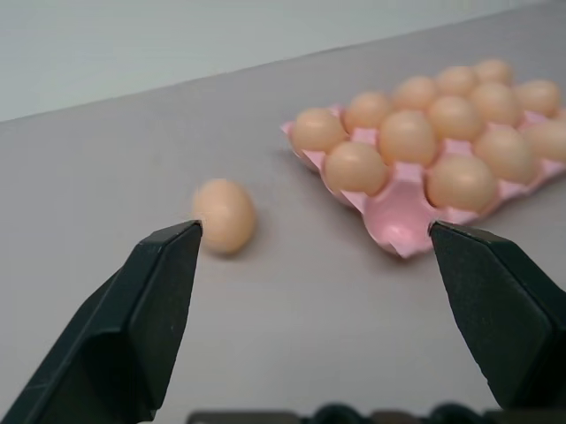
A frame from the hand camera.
Looking at this photo, what's the depth of point (405, 98)?
~26.4 centimetres.
How much distance separates the camera from point (503, 180)?
~21.7 centimetres.
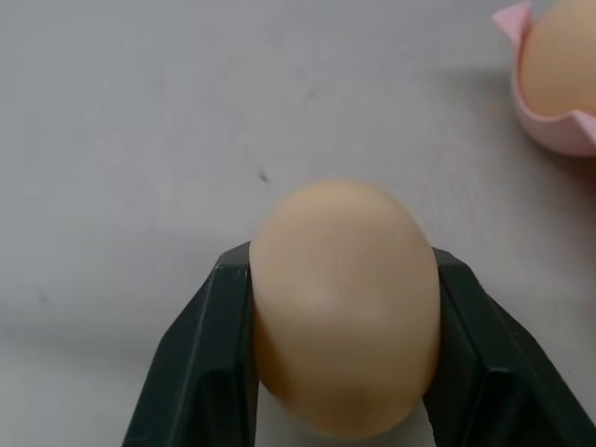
Looking at this photo, what's the depth of point (526, 262)?
~10.3 centimetres.
How much distance separates the camera from point (103, 190)?
~11.5 centimetres.
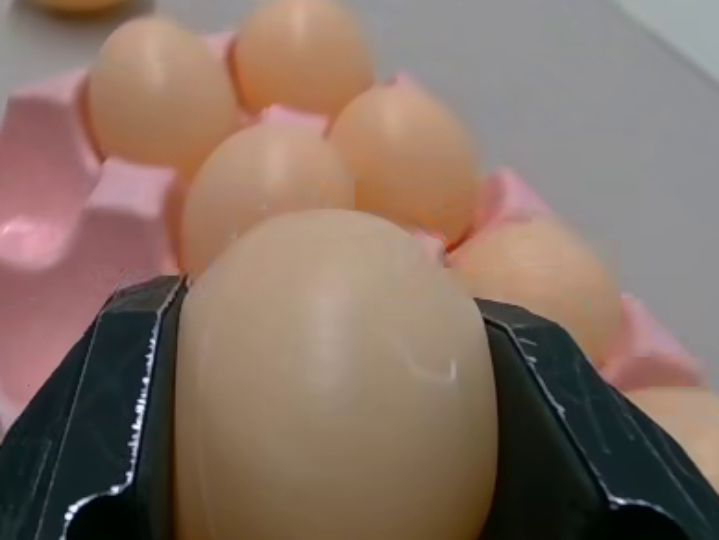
Looking at this photo, what's the depth of point (280, 394)?
~7.0 centimetres.
How much distance separates the camera from point (609, 300)?
~17.7 centimetres.
